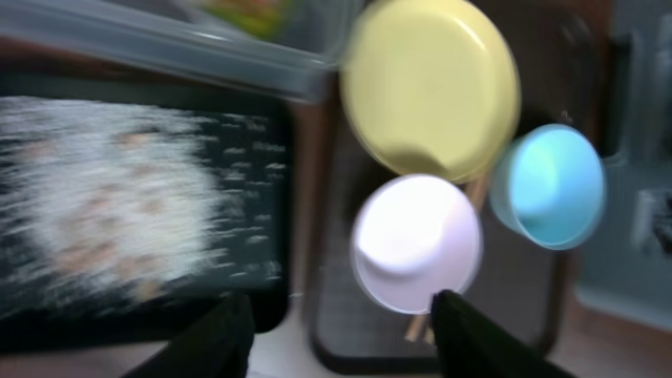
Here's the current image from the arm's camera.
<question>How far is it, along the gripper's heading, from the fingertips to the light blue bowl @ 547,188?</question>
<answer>27.5 cm</answer>
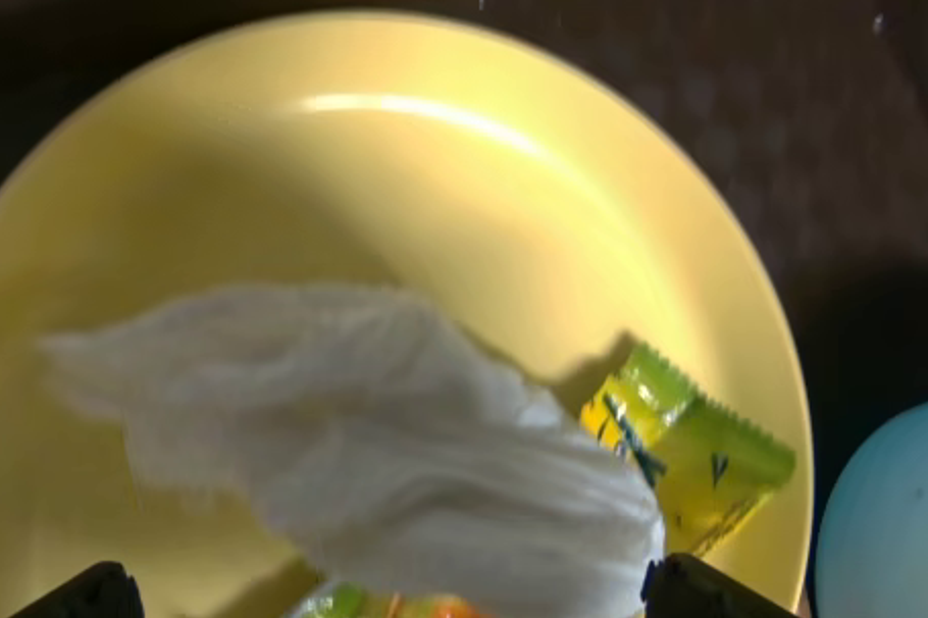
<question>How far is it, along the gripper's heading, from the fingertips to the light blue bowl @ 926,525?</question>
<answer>3.7 cm</answer>
